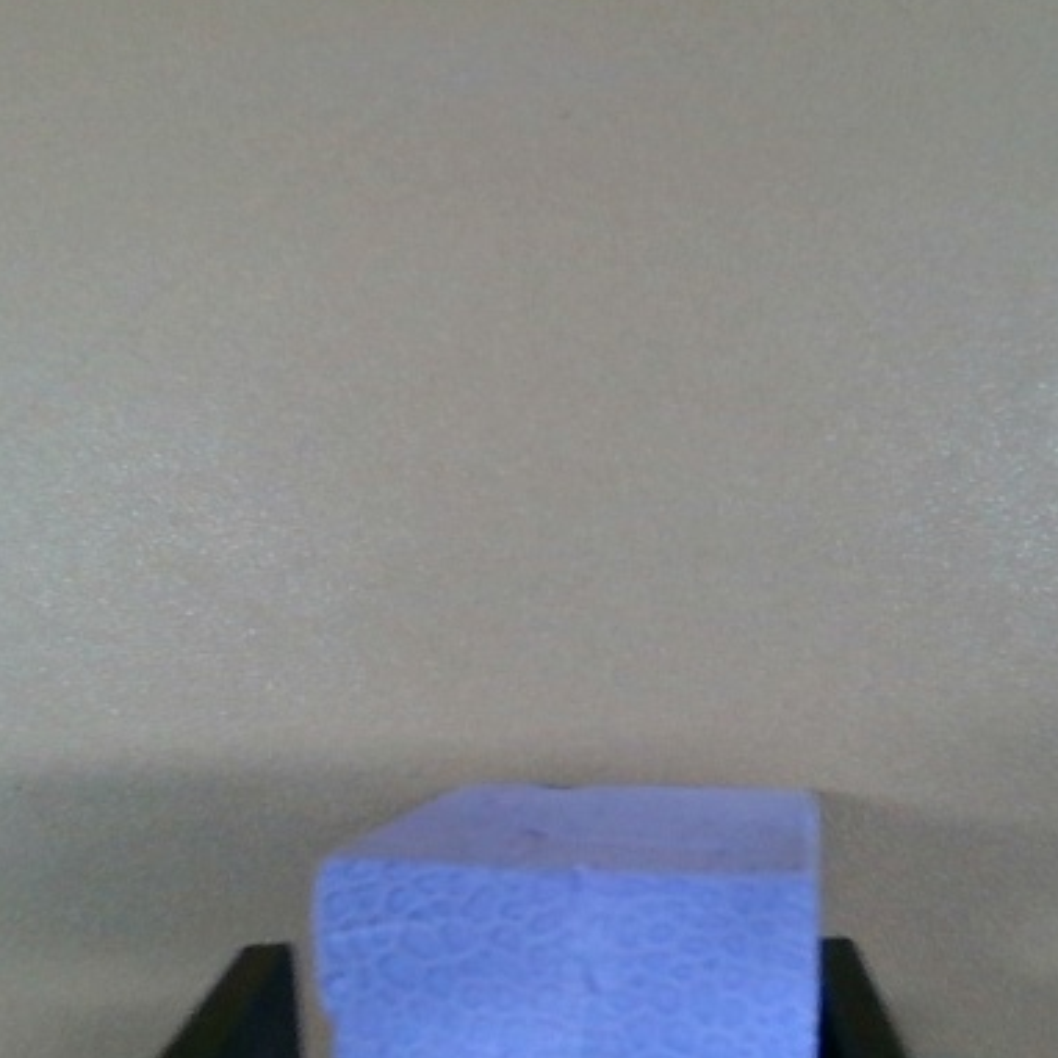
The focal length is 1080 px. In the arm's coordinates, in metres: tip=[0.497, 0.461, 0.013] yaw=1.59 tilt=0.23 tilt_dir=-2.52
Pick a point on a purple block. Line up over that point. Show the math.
Purple block: at (569, 976)
Where the gripper would land: (550, 976)
Error right in the picture ≈ 0.010 m
Error up in the picture ≈ 0.011 m
Picture right, in the arm's axes = (cos(yaw), sin(yaw)) = (cos(1.59), sin(1.59)) = (-0.019, 1.000)
Picture up, in the arm's axes = (-sin(yaw), cos(yaw)) = (-1.000, -0.019)
Move = error right × picture right + error up × picture up = 0.010 × (-0.019, 1.000) + 0.011 × (-1.000, -0.019) = (-0.011, 0.010) m
New position = tip + move = (0.497, 0.461) + (-0.011, 0.010) = (0.486, 0.471) m
Distance to move = √((-0.011)² + 0.010²) = 0.015 m
Lined up before the move (within 0.02 m)? 0.015 < 0.02, so yes
